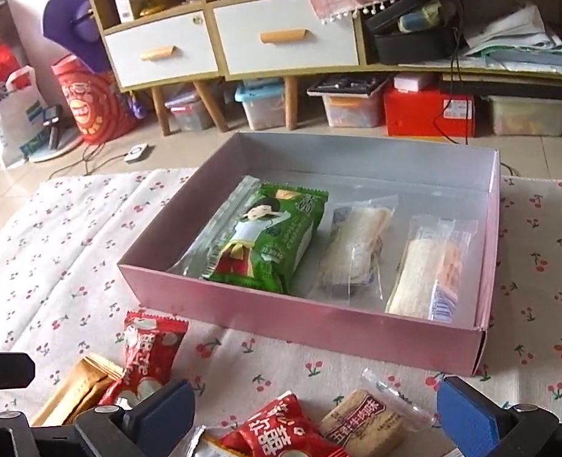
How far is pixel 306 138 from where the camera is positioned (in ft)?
1.356

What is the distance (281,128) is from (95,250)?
94.7 cm

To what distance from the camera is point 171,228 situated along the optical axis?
364mm

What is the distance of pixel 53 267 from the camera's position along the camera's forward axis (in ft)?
1.358

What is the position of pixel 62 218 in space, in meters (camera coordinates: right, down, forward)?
(-0.260, -0.017, 0.493)

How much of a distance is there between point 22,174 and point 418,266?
1.748m

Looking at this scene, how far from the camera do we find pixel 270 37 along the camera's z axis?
41.95 inches

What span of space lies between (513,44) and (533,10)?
0.114m

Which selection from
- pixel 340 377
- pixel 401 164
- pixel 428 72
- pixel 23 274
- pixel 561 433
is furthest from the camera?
pixel 428 72

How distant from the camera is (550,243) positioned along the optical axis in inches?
12.05

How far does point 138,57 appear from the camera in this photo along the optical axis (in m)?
1.237

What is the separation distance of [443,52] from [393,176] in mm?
708

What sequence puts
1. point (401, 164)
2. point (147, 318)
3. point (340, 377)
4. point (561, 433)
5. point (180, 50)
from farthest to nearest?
point (180, 50) → point (401, 164) → point (147, 318) → point (340, 377) → point (561, 433)

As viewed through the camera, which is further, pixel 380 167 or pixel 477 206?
pixel 380 167

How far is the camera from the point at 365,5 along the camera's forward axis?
93.7cm

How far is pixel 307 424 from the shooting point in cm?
20.9

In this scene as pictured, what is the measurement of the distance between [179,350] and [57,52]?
1.749 meters

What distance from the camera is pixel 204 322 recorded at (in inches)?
12.27

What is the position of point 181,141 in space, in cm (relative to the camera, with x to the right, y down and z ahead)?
(-30.9, -27.2, 137.2)

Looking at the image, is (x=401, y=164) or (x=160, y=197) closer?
(x=401, y=164)

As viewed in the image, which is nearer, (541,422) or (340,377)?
(541,422)

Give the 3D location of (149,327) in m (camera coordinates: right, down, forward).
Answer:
(-0.088, 0.064, 0.287)

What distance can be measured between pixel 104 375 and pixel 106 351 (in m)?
0.036
